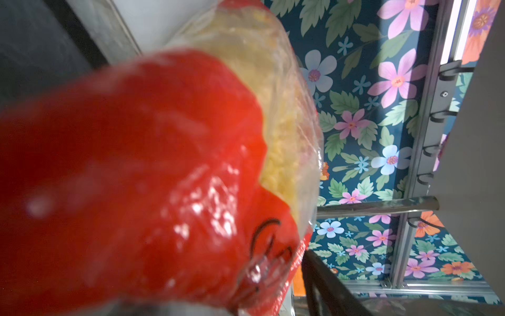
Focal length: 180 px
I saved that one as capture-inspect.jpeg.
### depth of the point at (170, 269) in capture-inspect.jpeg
Its depth is about 5.9 cm.

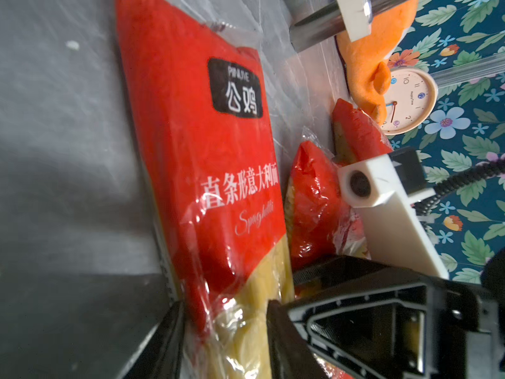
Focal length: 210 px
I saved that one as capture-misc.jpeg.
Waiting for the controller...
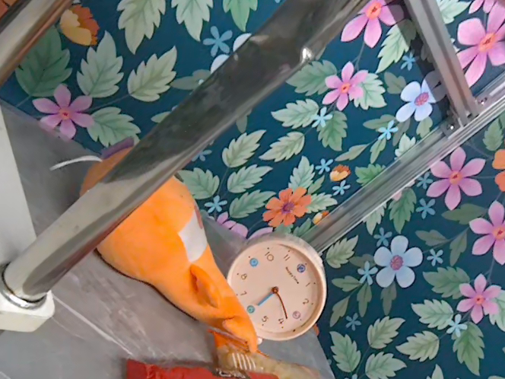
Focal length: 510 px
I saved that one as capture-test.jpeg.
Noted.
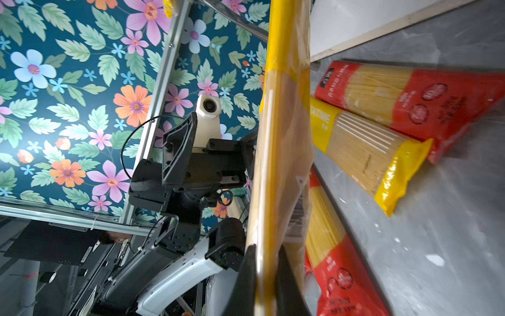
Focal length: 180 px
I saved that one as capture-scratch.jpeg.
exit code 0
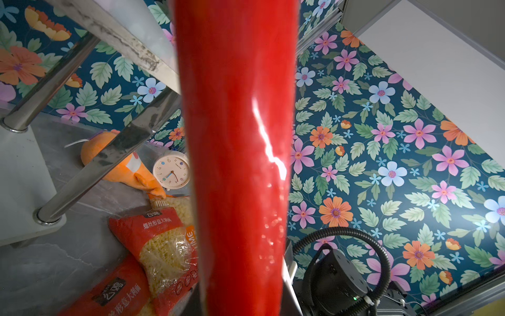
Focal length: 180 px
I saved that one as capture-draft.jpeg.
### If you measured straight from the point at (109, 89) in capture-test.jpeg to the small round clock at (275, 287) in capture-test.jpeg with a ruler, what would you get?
Estimated: 27.9 cm.

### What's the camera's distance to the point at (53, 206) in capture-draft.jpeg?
Roughly 24.5 cm.

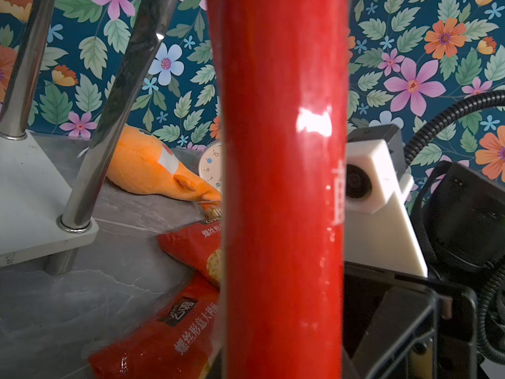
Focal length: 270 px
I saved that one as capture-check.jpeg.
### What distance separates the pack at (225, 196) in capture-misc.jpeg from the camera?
Estimated at 9.1 cm.

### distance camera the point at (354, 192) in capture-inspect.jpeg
About 53.1 cm.

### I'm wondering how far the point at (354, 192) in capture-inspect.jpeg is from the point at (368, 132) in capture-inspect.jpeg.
Best guess: 18.7 cm.

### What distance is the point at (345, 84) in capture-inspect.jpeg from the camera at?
It's roughly 38.0 cm from the lens.

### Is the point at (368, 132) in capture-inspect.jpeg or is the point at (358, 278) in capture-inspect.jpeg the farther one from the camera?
The point at (358, 278) in capture-inspect.jpeg, it's more distant.

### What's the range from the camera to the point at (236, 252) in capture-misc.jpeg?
Around 9.3 cm.

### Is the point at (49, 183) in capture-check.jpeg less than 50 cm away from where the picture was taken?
Yes.

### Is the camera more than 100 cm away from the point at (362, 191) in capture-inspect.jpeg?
No.

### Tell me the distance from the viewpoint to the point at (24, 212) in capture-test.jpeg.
I'd say 36.8 cm.

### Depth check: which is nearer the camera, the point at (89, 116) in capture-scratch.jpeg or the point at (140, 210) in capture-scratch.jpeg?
Going with the point at (89, 116) in capture-scratch.jpeg.

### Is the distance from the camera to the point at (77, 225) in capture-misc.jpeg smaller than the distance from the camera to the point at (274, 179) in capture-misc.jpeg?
Yes.

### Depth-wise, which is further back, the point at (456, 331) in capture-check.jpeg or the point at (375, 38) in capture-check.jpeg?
The point at (375, 38) in capture-check.jpeg is deeper.

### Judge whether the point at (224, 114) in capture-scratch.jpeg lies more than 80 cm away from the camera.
No.

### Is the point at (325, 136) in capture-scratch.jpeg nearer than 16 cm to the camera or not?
No.

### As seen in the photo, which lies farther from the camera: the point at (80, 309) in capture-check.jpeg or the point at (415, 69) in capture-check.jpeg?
The point at (415, 69) in capture-check.jpeg is further away.

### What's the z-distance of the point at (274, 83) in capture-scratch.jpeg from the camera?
It's roughly 8.2 cm from the lens.

